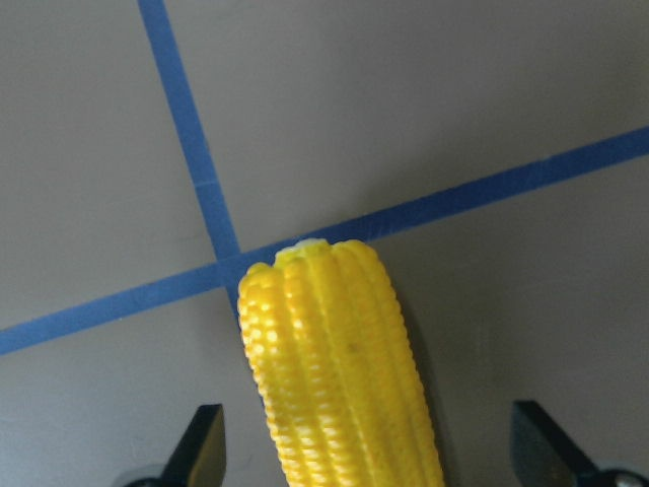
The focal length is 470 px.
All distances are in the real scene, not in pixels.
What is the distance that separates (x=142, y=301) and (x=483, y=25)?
0.534 feet

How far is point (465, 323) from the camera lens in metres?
0.174

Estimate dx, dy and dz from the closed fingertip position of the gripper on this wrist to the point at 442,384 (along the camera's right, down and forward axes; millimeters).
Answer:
(31, -5, 15)

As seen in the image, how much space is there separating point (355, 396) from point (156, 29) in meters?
0.149

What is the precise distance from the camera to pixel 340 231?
17.5 centimetres

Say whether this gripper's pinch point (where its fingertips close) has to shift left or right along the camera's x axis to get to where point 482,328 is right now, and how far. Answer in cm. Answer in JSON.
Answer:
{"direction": "right", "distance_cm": 4.5}

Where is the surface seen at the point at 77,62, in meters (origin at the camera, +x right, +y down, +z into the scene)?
(-0.096, -0.069, 0.178)

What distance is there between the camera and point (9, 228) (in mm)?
183

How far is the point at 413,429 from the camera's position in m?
0.142

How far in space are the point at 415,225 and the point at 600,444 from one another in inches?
4.20

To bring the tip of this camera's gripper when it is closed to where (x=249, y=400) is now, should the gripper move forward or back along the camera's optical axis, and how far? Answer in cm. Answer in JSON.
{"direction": "forward", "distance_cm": 2.1}

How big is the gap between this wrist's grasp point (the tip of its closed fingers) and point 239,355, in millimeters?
53

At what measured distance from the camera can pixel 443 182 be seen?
0.172 m

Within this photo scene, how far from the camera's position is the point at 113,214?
7.10 inches

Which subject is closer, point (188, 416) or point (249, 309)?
point (249, 309)

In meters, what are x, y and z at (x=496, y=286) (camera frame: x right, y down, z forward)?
(0.062, 0.016, 0.173)

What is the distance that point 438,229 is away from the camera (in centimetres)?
17.3

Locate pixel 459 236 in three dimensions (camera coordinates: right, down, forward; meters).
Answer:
(0.048, -0.002, 0.173)

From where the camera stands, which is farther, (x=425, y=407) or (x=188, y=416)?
(x=188, y=416)

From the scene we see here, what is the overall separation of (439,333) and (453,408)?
29 mm

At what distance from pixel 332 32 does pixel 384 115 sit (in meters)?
0.036

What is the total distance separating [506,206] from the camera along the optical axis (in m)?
0.171

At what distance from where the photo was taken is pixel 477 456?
0.579ft

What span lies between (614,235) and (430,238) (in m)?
0.066

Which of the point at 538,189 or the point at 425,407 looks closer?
the point at 425,407
